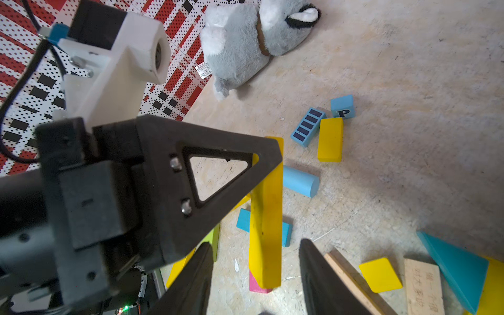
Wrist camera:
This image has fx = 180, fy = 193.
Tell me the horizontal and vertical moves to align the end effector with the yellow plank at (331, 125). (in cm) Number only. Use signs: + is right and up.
+11.3, +0.8
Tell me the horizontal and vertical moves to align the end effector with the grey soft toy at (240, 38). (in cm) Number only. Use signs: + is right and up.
-2.8, +12.3
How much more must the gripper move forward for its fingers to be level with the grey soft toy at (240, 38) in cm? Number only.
33.7
